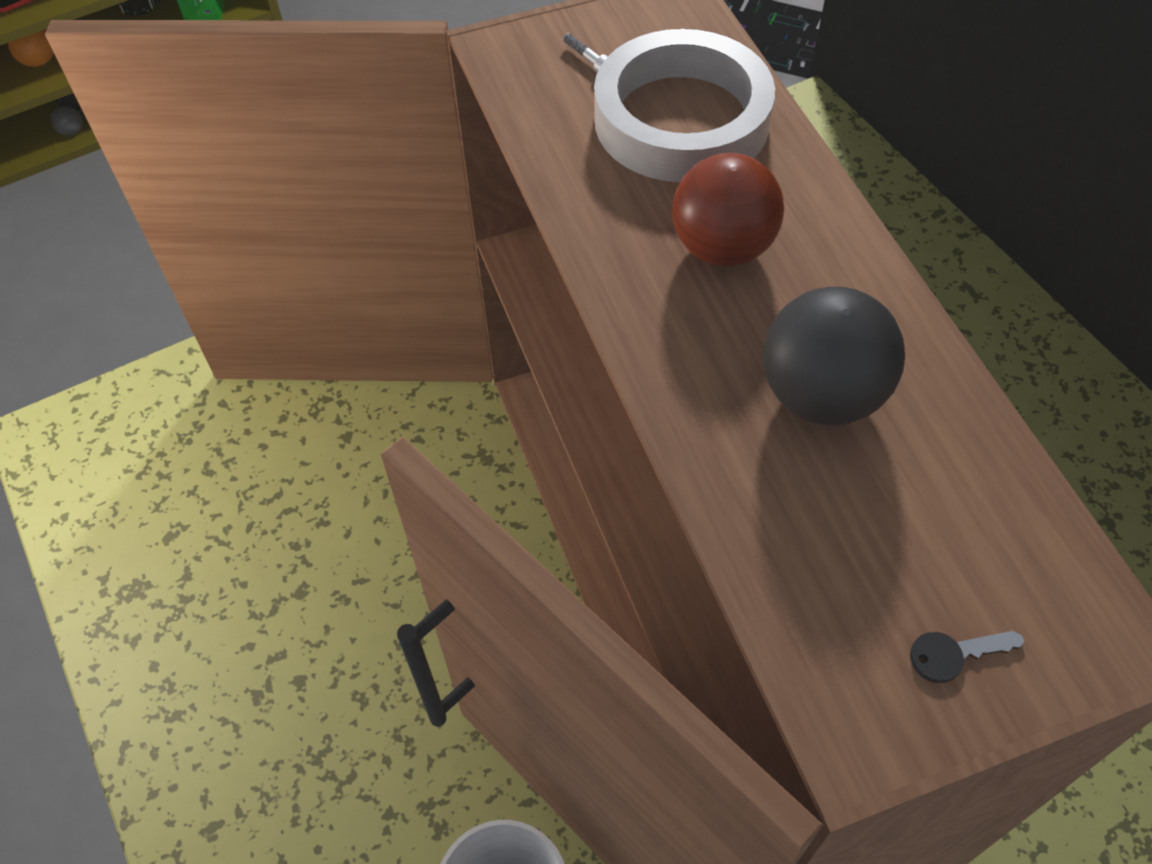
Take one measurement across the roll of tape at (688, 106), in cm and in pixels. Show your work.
Actual size ≈ 9.9 cm
Endpoints: (594, 106), (773, 106)
Size in pixels = 773 - 594 = 179 px
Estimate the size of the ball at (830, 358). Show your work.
Actual size ≈ 6.2 cm
Endpoints: (784, 405), (884, 305)
Size in pixels = √((884 - 784)² + (405 - 305)²) = 141 px
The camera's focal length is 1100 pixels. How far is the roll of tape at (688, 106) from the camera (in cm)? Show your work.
Depth = focal length × actual size / size in pixels = 1100 × 9.9 / 179 = 60.8 cm
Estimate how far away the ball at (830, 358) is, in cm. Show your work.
Depth = focal length × actual size / size in pixels = 1100 × 6.2 / 141 = 48.4 cm
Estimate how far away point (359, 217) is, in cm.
82.9
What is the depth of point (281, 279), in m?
0.892
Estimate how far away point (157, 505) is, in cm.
94.2
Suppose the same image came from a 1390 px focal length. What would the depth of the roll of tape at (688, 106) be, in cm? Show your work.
Depth = focal length × actual size / size in pixels = 1390 × 9.9 / 179 = 76.9 cm
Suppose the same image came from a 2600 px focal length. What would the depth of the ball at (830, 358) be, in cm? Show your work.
Depth = focal length × actual size / size in pixels = 2600 × 6.2 / 141 = 114.3 cm
